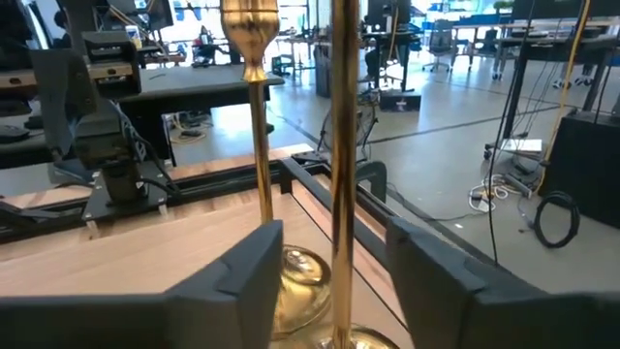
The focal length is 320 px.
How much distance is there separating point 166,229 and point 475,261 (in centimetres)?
22.6

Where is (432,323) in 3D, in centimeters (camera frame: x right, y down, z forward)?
(3.1, 3.6, 7.6)

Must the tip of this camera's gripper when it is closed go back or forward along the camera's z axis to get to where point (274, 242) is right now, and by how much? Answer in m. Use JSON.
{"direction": "back", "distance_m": 0.025}

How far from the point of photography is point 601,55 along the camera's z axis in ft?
7.359

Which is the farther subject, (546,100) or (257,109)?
(546,100)

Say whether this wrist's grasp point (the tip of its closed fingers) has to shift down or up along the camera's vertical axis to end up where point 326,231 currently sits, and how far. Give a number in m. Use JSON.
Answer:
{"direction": "down", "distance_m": 0.022}

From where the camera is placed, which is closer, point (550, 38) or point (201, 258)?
point (201, 258)

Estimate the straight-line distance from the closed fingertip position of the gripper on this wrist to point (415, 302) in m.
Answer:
0.034

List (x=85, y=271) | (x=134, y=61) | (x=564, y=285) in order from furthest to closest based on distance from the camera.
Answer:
(x=564, y=285)
(x=134, y=61)
(x=85, y=271)

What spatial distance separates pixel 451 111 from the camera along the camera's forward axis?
4.179 meters

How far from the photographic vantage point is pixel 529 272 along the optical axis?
1.578m

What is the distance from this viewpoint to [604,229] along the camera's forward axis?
186.8cm

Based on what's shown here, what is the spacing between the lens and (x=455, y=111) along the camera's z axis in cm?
421.3

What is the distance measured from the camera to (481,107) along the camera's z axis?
14.203 ft

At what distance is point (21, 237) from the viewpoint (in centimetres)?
47.5

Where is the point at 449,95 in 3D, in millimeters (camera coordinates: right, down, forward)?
(2235, -1278, 4944)

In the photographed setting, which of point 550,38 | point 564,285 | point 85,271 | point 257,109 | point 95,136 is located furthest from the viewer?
point 550,38

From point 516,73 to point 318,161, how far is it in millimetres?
2630

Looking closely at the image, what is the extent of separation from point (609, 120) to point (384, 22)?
3221 millimetres

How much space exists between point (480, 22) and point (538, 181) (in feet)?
11.878

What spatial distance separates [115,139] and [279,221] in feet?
1.540

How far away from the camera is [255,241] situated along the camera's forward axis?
8.2cm

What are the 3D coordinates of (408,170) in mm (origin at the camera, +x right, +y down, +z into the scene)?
(868, -54, 2706)

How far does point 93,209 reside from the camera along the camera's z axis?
50.5 centimetres

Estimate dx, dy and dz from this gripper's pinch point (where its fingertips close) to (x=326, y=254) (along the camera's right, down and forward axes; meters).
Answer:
(0.003, 0.034, 0.104)

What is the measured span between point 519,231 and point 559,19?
1505 mm

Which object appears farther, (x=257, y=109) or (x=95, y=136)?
(x=95, y=136)
